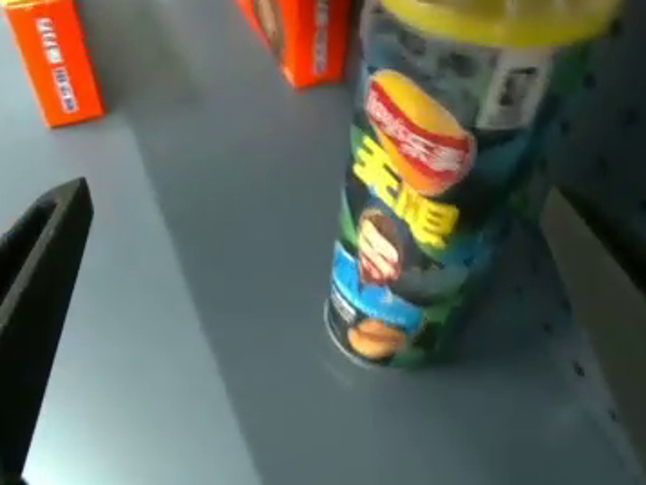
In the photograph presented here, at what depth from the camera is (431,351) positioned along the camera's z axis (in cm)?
30.5

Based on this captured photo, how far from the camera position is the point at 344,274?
285 millimetres

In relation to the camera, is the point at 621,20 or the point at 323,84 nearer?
the point at 621,20

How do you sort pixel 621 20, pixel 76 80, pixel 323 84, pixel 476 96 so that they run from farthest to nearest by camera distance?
1. pixel 323 84
2. pixel 76 80
3. pixel 621 20
4. pixel 476 96

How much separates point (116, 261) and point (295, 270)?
0.366 ft

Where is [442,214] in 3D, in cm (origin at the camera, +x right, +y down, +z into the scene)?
(4.2, -1.0, 21.6)

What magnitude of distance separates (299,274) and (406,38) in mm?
209

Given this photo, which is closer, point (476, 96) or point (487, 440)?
point (476, 96)

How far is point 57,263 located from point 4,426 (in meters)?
0.029

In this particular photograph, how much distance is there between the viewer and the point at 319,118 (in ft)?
1.492

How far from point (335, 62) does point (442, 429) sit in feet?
0.884

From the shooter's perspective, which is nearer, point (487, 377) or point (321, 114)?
point (487, 377)

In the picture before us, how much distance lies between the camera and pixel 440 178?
0.204 m

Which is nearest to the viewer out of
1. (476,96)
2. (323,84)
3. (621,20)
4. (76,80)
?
(476,96)

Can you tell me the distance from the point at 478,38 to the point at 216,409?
0.227 meters

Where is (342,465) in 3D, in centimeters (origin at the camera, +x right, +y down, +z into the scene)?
(0.9, 11.1, 29.9)

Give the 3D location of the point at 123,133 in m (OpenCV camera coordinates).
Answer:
(-0.149, -0.082, 0.429)

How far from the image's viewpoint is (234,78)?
1.567 feet

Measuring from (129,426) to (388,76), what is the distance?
220 millimetres

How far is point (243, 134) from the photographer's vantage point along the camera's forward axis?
17.23 inches

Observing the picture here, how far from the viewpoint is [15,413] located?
83 millimetres

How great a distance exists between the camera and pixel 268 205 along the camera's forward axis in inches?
15.64

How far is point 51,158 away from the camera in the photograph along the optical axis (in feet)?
1.342
